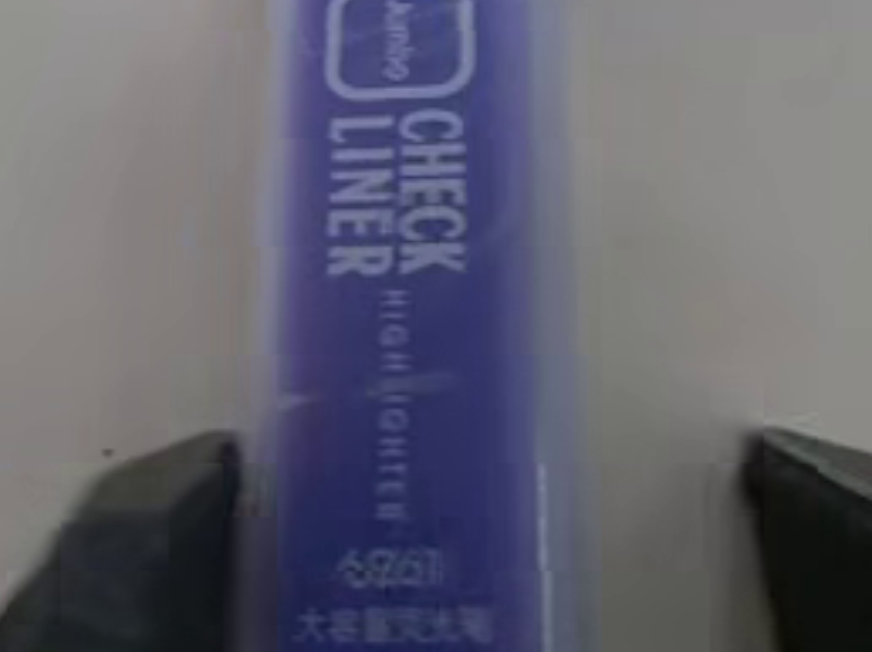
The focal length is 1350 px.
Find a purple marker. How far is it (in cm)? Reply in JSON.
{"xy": [410, 636], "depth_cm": 9.0}
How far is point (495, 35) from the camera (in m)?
0.103
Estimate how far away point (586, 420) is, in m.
0.103
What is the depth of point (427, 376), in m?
0.095
